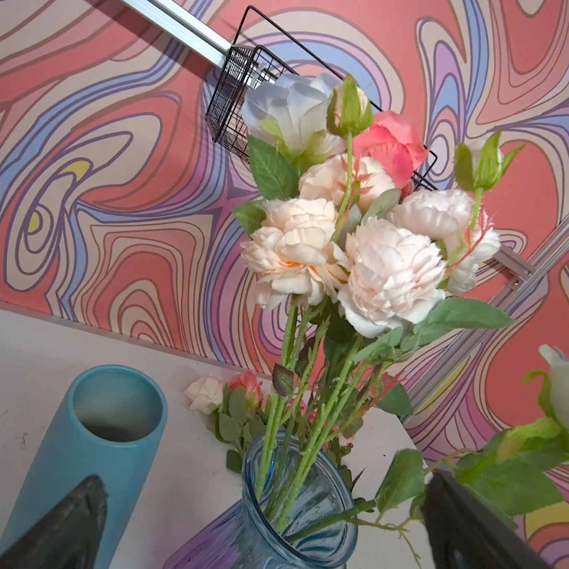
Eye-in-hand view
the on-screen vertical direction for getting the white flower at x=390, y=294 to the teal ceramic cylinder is down
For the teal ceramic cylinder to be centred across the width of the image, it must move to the right.
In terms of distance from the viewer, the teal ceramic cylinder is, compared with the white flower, farther.
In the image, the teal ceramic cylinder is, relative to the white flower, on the left.
